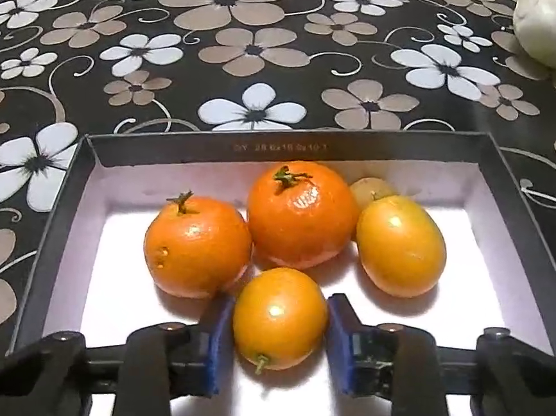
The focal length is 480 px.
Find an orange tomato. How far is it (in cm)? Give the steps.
Pixel: (280, 318)
Edge pixels: (273, 269), (286, 370)
Apparent size = sqrt((286 - 273)^2 + (370 - 269)^2) = 102 px
Actual size ≈ 3.2 cm
Distance from the camera = focal length * actual size / apparent size = 480 * 3.2 / 102 = 15.1 cm
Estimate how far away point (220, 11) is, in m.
0.36
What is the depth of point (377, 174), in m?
0.20
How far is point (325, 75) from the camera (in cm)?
30.1
